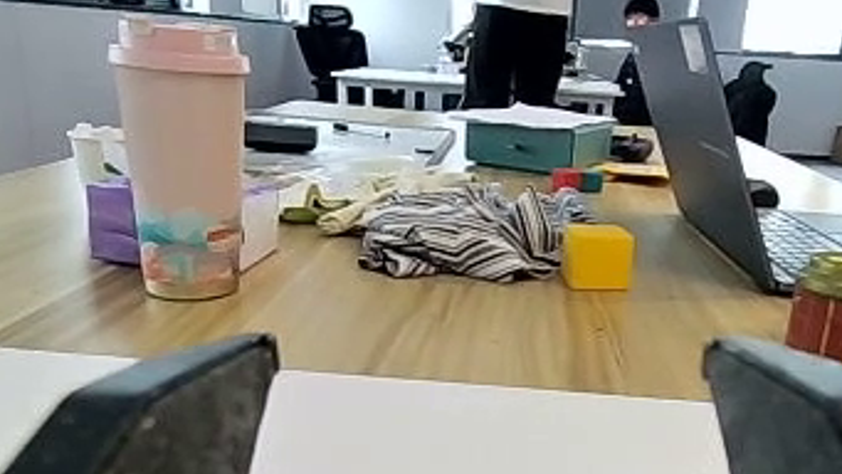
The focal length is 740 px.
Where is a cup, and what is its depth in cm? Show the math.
Pixel: (183, 154)
Opposite edges: (179, 23), (179, 299)
Size in pixels = 299 - 23 = 276 px
Physical size: about 18.3 cm
Depth = focal length * physical size / size in pixels = 740 * 18.3 / 276 = 49.1 cm
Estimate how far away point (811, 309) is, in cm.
48.0
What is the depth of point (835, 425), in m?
0.068
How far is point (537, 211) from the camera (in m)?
0.658
